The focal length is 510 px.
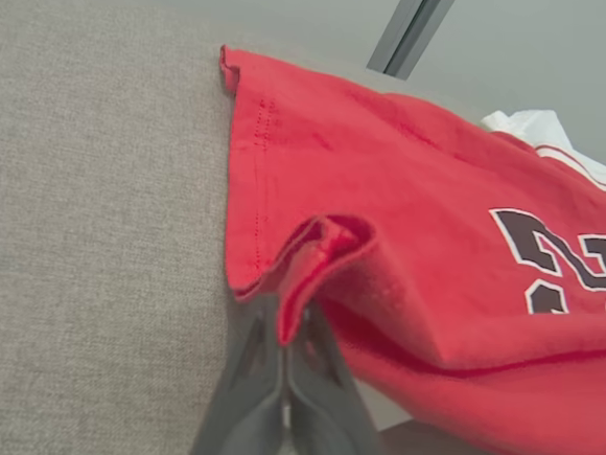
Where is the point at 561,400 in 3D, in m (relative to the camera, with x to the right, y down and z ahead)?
(0.097, 0.065, 0.194)

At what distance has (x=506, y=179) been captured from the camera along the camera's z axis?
29.9 centimetres

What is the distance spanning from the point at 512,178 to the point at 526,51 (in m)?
0.506

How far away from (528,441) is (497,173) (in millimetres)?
168

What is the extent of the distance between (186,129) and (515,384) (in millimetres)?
178

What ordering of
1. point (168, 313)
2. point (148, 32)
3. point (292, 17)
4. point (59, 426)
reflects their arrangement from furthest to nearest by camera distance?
point (292, 17) > point (148, 32) > point (168, 313) > point (59, 426)

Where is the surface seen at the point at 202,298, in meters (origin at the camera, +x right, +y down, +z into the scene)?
(-0.036, 0.025, 0.182)

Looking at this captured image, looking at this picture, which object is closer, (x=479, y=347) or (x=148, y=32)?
(x=479, y=347)

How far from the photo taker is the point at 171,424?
0.150 meters

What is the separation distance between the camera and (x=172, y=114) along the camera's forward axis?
0.250 meters

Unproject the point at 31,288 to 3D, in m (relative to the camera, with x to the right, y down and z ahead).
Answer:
(-0.086, 0.019, 0.161)

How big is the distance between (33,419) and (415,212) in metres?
0.174

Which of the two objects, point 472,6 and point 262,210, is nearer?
point 262,210

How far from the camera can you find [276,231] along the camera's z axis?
8.20 inches

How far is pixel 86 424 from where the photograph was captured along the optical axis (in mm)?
141

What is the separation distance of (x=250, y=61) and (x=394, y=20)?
43.4cm

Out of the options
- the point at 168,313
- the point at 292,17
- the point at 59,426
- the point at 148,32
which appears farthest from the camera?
the point at 292,17

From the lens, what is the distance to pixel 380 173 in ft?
0.833

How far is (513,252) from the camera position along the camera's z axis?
0.810 ft

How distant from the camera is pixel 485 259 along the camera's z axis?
237 millimetres

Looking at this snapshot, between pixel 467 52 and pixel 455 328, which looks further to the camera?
pixel 467 52

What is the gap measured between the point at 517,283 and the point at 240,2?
0.499 m

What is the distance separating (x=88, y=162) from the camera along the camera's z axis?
207 mm
